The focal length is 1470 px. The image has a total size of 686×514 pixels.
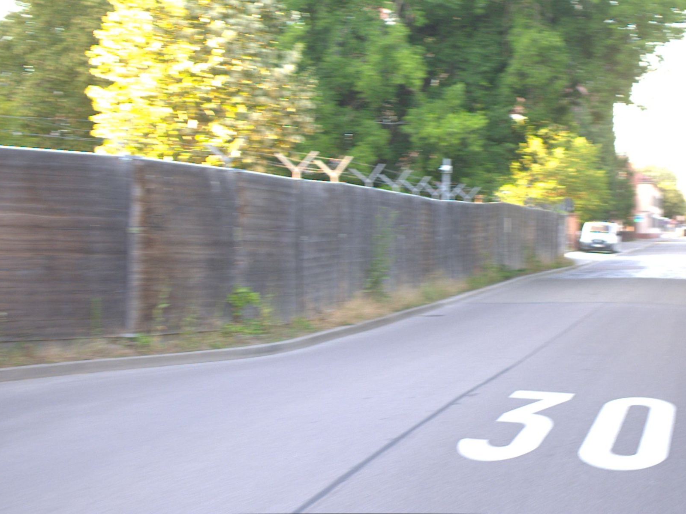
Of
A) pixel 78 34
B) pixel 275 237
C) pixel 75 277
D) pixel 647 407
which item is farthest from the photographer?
pixel 78 34

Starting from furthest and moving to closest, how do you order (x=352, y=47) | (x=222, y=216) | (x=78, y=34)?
(x=352, y=47) → (x=78, y=34) → (x=222, y=216)

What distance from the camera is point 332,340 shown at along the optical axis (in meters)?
20.4

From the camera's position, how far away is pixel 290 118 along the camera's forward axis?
81.4ft

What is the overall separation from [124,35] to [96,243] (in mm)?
10407

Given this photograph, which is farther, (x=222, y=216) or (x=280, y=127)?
(x=280, y=127)

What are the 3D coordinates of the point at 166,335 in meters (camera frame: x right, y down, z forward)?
(-2.06, 0.91, 17.18)

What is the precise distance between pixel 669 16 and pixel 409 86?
7556mm

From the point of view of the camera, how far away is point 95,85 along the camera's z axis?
2846 cm

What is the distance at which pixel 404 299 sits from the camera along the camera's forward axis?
87.0ft

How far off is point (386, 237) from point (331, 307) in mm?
3953

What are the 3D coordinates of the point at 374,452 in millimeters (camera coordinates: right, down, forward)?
(211, 1290, 9735)

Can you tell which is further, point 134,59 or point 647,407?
point 134,59

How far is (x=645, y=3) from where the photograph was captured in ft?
138

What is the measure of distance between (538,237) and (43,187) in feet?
113

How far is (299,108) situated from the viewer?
25.0 m

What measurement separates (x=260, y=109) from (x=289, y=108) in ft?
7.09

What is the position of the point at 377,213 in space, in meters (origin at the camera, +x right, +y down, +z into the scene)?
(0.59, -0.74, 25.16)

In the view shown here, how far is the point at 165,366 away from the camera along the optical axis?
1643 centimetres

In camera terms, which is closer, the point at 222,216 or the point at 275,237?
the point at 222,216

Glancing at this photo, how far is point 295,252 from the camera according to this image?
68.0ft

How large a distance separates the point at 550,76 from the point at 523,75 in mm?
918

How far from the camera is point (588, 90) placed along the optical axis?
41.8 metres
